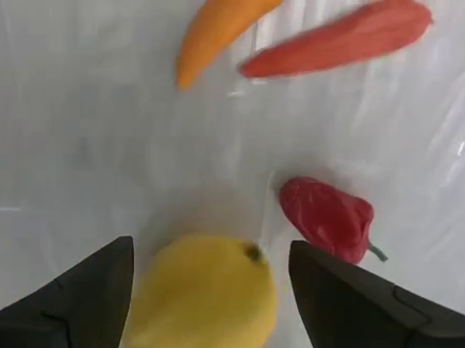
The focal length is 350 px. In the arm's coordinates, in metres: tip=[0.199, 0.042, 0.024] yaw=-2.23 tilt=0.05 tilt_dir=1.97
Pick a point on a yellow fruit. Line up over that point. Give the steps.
Yellow fruit: pixel (205, 309)
Going straight down, the gripper lands at: (215, 229)
Gap right in the image ≈ -0.004 m
Gap up in the image ≈ -0.017 m
Image right, in the arm's axes = (cos(yaw), sin(yaw)) = (cos(-2.23), sin(-2.23)) = (-0.612, -0.790)
Image up, in the arm's axes = (-sin(yaw), cos(yaw)) = (0.790, -0.612)
Move = gap right × image right + gap up × image up = -0.004 × (-0.612, -0.790) + (-0.017) × (0.790, -0.612) = (-0.011, 0.014) m
New position = tip + move = (0.199, 0.042) + (-0.011, 0.014) = (0.188, 0.056) m
Distance to move = √((-0.011)² + 0.014²) = 0.018 m
Already lined up (within 0.02 m)? 0.018 < 0.02, so yes
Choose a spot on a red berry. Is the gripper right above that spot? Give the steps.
Red berry: pixel (331, 218)
Going straight down, the gripper lands at: (215, 229)
Gap right in the image ≈ 0.039 m
Gap up in the image ≈ 0.006 m
Image right, in the arm's axes = (cos(yaw), sin(yaw)) = (cos(-2.23), sin(-2.23)) = (-0.612, -0.790)
Image up, in the arm's axes = (-sin(yaw), cos(yaw)) = (0.790, -0.612)
Move = gap right × image right + gap up × image up = 0.039 × (-0.612, -0.790) + 0.006 × (0.790, -0.612) = (-0.019, -0.034) m
New position = tip + move = (0.199, 0.042) + (-0.019, -0.034) = (0.180, 0.008) m
Distance to move = √((-0.019)² + (-0.034)²) = 0.039 m
Lined up (within 0.02 m)? 0.039 ≥ 0.02, so no
